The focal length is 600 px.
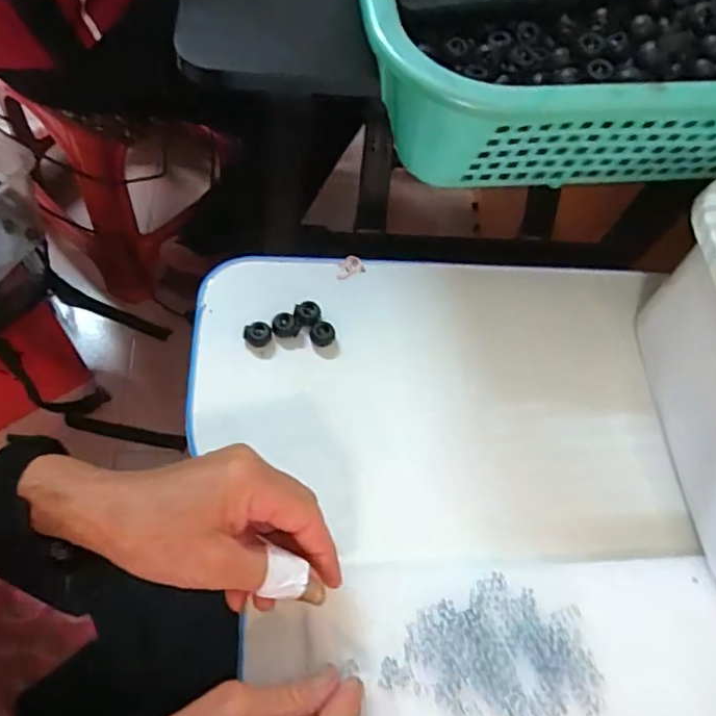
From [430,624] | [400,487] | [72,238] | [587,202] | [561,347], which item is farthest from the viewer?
[72,238]

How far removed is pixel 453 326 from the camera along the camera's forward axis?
1.443 ft

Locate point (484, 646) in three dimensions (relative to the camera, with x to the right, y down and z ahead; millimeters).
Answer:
(66, 156, 349)

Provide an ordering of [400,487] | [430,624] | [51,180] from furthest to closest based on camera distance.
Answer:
[51,180] → [400,487] → [430,624]

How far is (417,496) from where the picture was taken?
39.3 centimetres

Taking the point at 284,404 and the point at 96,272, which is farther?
the point at 96,272

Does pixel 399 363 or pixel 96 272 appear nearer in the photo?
pixel 399 363

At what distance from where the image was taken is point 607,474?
42.1 cm

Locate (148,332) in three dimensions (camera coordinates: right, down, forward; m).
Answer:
(-0.404, -0.050, 1.116)

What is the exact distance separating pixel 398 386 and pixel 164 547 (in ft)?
0.641

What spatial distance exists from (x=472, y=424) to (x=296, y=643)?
177 millimetres

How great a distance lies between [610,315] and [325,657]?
0.307m

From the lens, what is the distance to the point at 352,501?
1.267 ft

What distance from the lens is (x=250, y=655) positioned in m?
0.347

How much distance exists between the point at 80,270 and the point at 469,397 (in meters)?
0.945

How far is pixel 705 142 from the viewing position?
343mm

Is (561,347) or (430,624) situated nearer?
(430,624)

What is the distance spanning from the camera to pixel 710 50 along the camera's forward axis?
14.59 inches

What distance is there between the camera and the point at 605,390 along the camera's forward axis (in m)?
0.448

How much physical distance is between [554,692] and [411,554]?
0.098 m

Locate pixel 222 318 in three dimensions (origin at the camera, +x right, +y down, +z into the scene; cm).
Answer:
(-9.9, -2.9, 42.5)

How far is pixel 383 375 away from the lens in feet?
1.386

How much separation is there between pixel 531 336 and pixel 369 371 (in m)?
0.120
